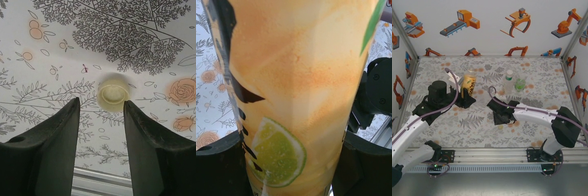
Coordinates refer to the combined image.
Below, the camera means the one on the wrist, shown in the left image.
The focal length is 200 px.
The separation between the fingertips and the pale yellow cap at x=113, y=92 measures 4.1 cm.
